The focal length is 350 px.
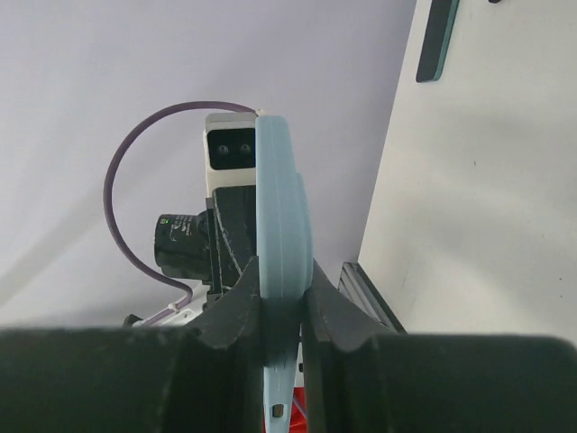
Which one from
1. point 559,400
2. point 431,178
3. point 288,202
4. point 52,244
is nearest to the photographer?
point 559,400

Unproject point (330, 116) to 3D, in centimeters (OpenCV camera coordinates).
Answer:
(8.7, -22.2, 74.8)

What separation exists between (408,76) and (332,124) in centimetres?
18.4

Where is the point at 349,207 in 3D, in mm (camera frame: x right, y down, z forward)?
(140, -31, 825)

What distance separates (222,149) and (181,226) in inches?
4.26

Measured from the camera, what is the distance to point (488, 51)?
42.3 cm

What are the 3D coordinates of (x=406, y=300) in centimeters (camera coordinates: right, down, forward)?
(18.4, 12.5, 55.3)

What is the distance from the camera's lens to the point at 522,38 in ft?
1.219

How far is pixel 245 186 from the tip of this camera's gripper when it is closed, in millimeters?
137

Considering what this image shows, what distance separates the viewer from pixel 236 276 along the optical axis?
26.4 centimetres

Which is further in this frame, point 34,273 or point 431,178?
point 34,273

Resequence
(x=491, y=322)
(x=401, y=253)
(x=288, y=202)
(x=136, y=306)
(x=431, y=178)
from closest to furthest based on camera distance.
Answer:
(x=288, y=202) → (x=491, y=322) → (x=431, y=178) → (x=401, y=253) → (x=136, y=306)

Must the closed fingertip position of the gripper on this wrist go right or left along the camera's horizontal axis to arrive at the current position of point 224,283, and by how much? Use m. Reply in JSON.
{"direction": "left", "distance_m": 0.049}

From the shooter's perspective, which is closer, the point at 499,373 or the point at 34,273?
the point at 499,373

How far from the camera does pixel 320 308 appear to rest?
8.9 cm

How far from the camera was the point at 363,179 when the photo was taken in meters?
0.805

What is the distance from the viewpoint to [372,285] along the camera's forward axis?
0.691 metres

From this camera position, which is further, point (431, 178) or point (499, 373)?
point (431, 178)

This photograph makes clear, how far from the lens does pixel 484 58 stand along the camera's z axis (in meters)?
0.429

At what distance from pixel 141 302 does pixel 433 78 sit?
30.16 inches

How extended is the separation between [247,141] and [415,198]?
36.8 centimetres

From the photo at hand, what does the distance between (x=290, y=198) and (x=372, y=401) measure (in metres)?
0.072

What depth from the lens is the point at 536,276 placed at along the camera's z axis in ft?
1.061

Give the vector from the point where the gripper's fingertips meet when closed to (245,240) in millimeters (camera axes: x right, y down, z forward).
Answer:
(-29, -4, 99)

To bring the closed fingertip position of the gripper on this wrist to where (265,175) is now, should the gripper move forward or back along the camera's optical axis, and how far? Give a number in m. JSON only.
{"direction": "back", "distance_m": 0.039}

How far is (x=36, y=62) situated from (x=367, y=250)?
0.725 m

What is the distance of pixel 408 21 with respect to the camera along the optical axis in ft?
2.298
